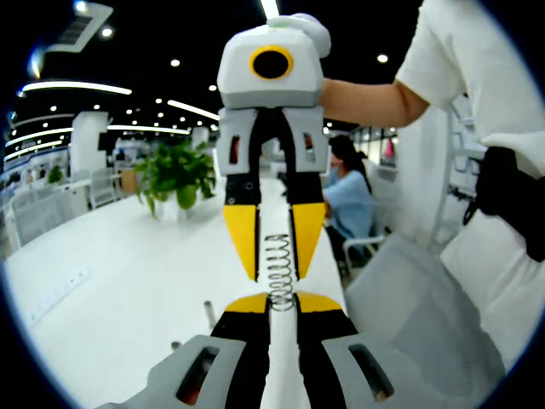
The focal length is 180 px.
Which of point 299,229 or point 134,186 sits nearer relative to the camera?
point 299,229

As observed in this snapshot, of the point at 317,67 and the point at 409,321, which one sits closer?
the point at 317,67

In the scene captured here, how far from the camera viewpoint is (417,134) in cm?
173.3

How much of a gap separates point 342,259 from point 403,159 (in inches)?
82.21

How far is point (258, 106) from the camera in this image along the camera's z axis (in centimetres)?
12.8

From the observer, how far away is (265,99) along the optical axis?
118 millimetres

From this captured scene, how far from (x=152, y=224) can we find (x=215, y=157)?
614 millimetres

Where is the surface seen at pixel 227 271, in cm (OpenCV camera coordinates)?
(-11.3, 14.0, 37.6)

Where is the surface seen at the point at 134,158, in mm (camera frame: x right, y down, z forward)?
(-4368, -1537, 4063)

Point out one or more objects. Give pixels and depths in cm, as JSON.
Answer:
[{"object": "potted plant", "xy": [174, 175], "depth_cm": 52.4}]

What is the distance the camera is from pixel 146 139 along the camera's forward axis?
4487 millimetres

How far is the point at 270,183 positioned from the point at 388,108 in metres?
1.321

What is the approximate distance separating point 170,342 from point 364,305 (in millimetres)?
322

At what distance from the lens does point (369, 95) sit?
20.7cm

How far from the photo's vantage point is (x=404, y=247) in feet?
0.803

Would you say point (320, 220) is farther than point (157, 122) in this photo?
No

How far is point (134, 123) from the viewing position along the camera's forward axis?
4.032 m

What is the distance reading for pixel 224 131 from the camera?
4.86 inches
